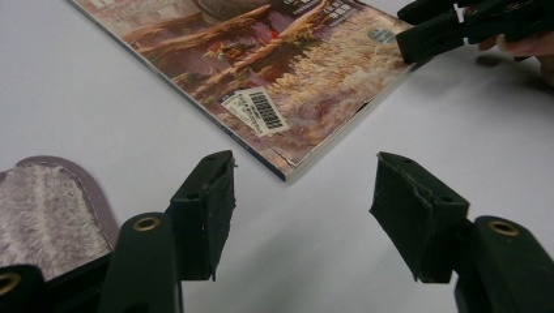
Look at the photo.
Check which of the point at x=136, y=194 and the point at x=390, y=146 is farther from the camera.
=> point at x=390, y=146
How far does the point at x=131, y=228 lie from the point of view of this shot (inches)?
=> 2.4
Does the gap between the lens and the point at x=403, y=74 exceed 16 inches? (Y/N)
=> N
what depth is the point at x=311, y=24 at
(in inches)
=> 9.3
What's the camera depth reading for the point at x=54, y=222 (inches)?
=> 4.3
The point at x=136, y=194 to the point at x=403, y=74, how far (inches)?
=> 7.7
